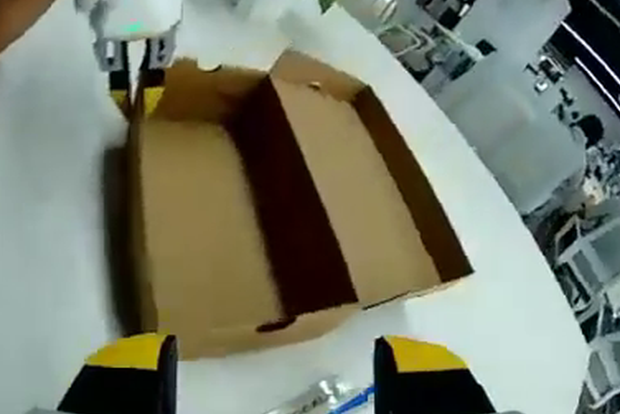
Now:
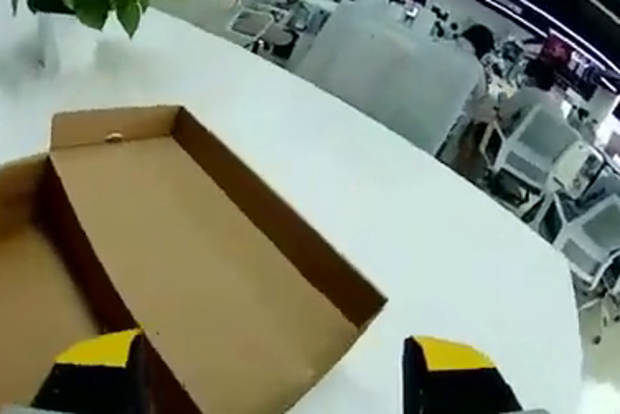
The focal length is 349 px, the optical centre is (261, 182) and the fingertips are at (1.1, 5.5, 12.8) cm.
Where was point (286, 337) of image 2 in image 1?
[405, 265]
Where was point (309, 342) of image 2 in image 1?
[416, 275]
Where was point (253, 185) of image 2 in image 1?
[409, 163]
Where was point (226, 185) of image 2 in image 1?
[387, 155]
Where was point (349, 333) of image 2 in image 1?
[436, 282]
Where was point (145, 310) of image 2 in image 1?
[336, 216]
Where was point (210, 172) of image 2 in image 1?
[376, 143]
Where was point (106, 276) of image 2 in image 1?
[312, 185]
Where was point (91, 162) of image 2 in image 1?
[298, 95]
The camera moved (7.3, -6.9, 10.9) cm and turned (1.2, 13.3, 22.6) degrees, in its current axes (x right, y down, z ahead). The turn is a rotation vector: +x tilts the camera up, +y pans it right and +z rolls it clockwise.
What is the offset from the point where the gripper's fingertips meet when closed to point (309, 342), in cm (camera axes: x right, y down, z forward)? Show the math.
In image 1: (416, 275)
Lens distortion: too large to triangulate
Depth by eye ≈ 23.5 cm
Right of the camera ≈ 3.5 cm
Down from the camera ≈ 11.7 cm
From the fingertips = (right, down, depth) - fingertips = (3.5, 11.7, 23.5) - (1.1, 5.5, 12.8) = (2.4, 6.2, 10.7) cm
Between the fingers? no
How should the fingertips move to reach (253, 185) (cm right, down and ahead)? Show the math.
In image 1: (409, 163)
Lens distortion: too large to triangulate
Depth by eye ≈ 32.5 cm
Right of the camera = (x - centre x) × depth / focal length = (253 - 261) × 32.5 / 349 = -0.7 cm
Down from the camera = (y - centre y) × depth / focal length = (185 - 182) × 32.5 / 349 = 0.3 cm
From the fingertips = (right, down, depth) - fingertips = (-0.7, 0.3, 32.5) - (1.1, 5.5, 12.8) = (-1.8, -5.2, 19.7) cm
Between the fingers? no
